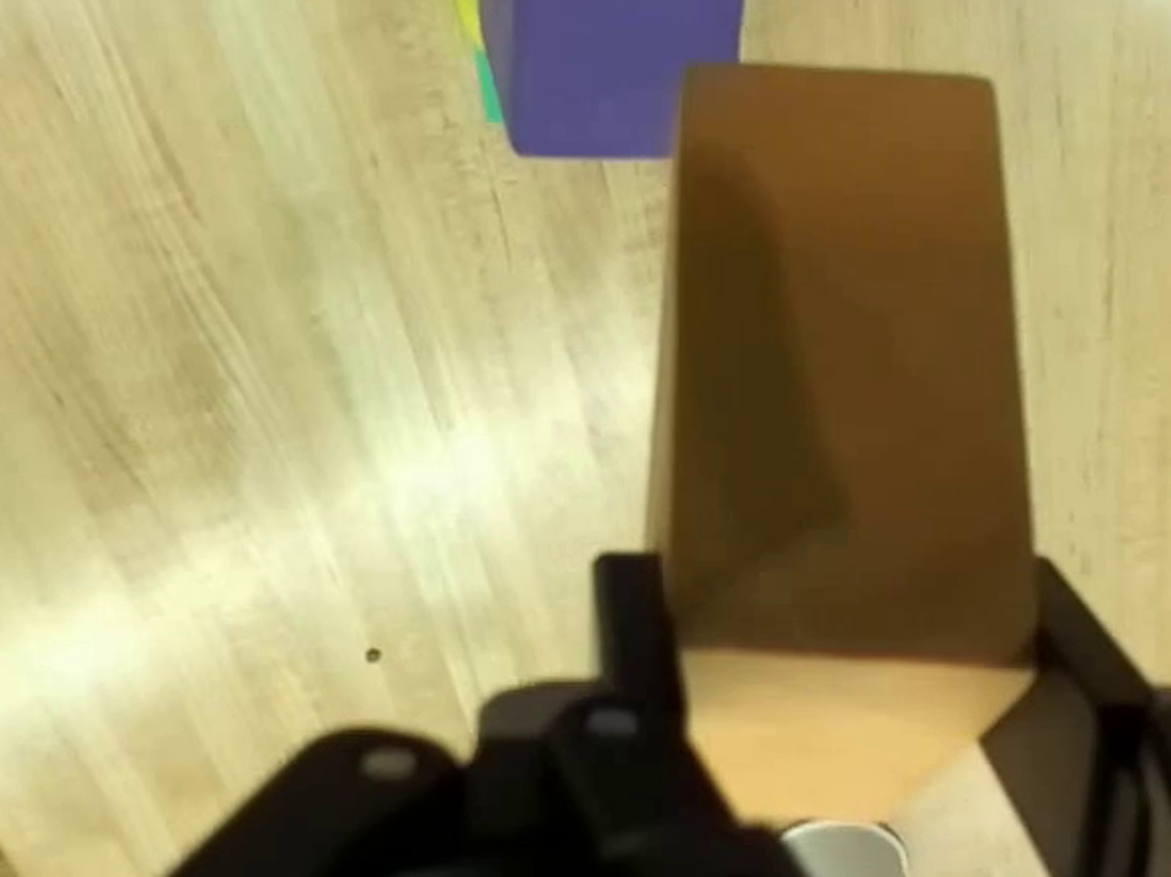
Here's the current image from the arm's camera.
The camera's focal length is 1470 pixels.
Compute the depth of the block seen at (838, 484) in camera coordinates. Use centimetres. About 16 centimetres.
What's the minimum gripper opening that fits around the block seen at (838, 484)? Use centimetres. About 4 centimetres.
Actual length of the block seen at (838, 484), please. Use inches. About 4 inches.
